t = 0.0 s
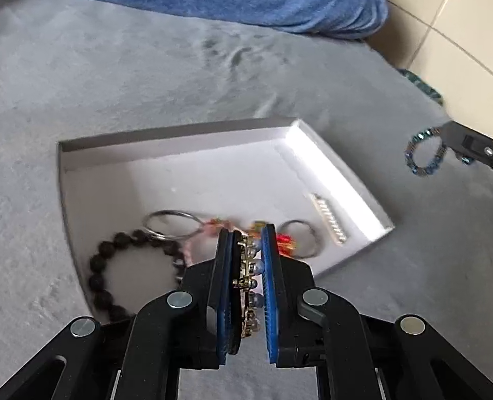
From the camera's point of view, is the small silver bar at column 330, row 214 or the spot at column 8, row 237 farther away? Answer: the small silver bar at column 330, row 214
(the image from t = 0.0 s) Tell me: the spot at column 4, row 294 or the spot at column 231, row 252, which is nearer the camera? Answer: the spot at column 231, row 252
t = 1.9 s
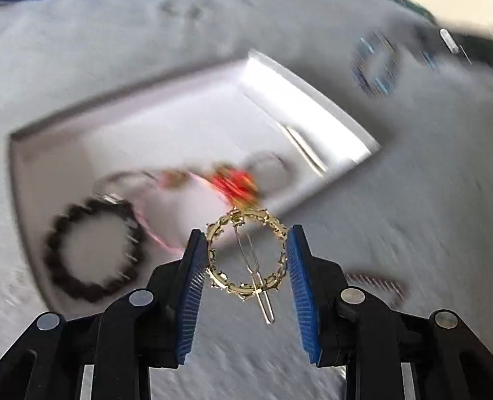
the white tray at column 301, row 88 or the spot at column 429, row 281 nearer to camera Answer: the spot at column 429, row 281
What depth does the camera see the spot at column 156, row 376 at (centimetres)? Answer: about 16.9 centimeters
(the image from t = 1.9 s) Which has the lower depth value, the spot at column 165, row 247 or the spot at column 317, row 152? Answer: the spot at column 165, row 247
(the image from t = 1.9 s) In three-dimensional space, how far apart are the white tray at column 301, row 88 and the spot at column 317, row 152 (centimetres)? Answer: about 7.4 centimeters
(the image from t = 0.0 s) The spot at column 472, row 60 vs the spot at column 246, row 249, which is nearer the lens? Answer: the spot at column 246, row 249
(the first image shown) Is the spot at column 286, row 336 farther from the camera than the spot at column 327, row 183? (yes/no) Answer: no
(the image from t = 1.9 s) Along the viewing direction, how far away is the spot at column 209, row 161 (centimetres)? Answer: about 27.6 centimeters
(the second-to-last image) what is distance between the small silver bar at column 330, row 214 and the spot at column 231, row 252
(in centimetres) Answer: about 24.9 centimeters
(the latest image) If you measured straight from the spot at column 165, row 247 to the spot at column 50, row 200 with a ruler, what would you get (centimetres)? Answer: about 11.1 centimeters
